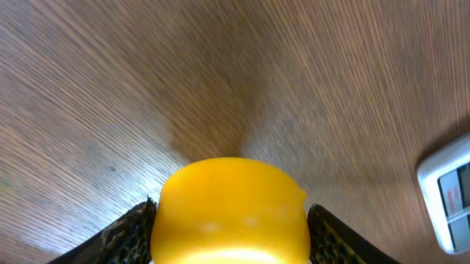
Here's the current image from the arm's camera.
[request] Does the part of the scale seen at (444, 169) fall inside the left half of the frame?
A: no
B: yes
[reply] A
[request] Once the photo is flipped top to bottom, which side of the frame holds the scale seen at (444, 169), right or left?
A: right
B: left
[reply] A
